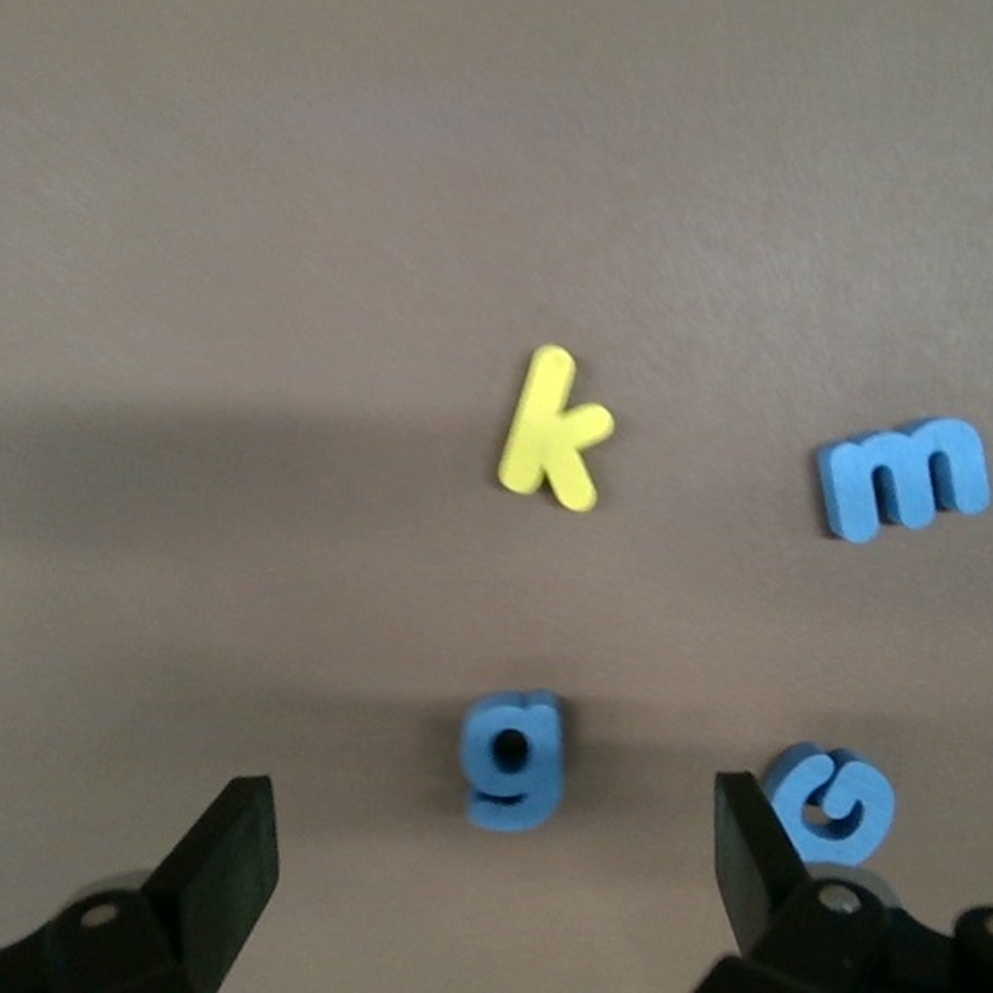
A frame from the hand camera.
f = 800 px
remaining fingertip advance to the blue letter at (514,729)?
Roughly 33 mm.
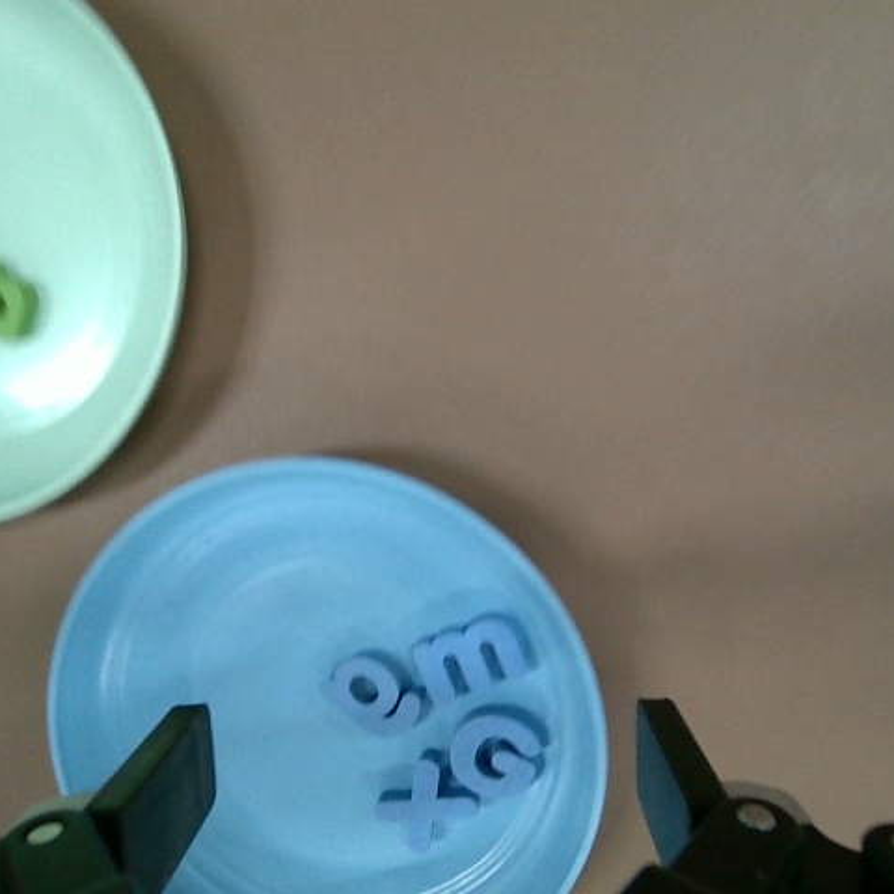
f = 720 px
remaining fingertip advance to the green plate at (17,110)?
Roughly 117 mm.
